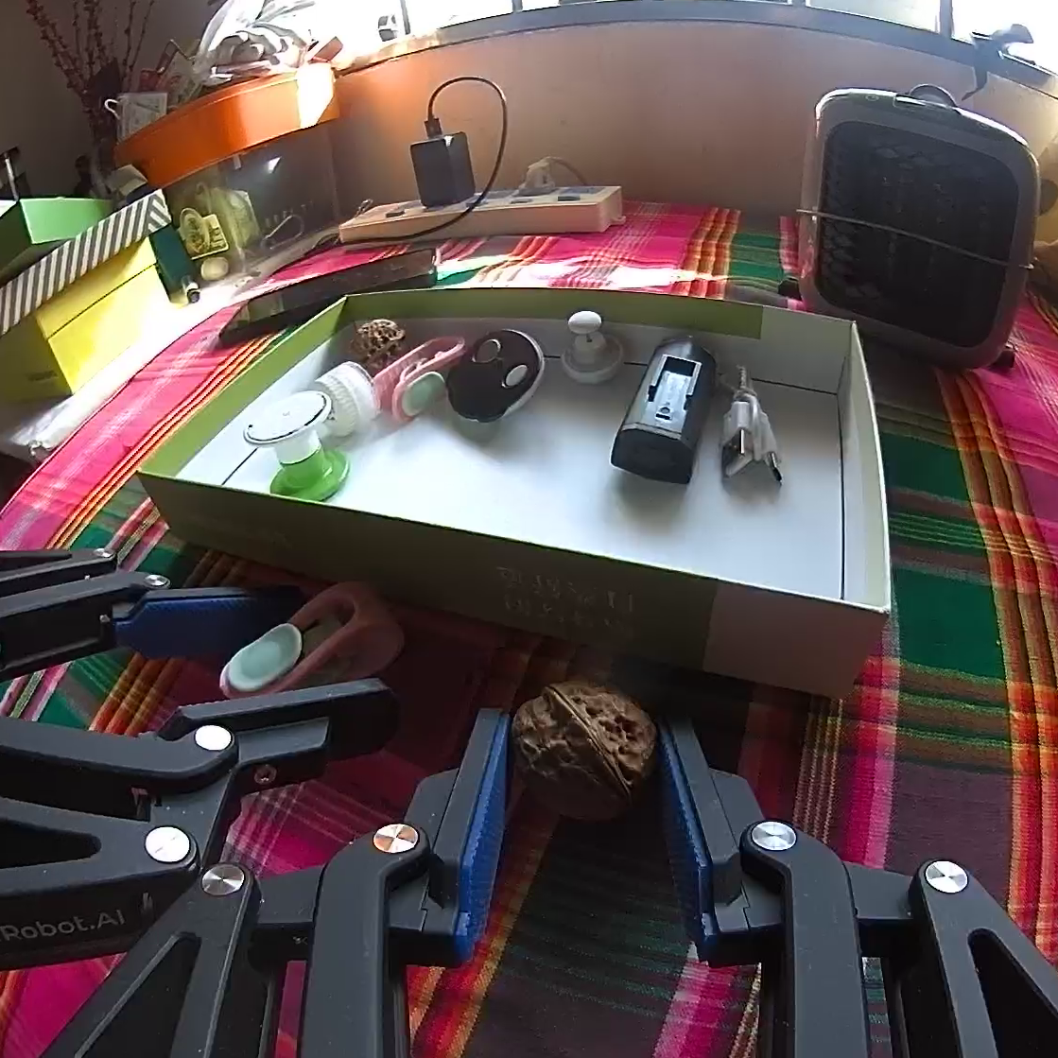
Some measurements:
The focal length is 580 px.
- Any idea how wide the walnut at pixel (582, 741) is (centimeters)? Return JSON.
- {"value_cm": 2.9}
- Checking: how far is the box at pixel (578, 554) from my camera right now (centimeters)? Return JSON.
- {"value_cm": 12.2}
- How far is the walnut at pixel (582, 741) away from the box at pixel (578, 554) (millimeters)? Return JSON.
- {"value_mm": 39}
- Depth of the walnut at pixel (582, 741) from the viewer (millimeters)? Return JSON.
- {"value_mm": 106}
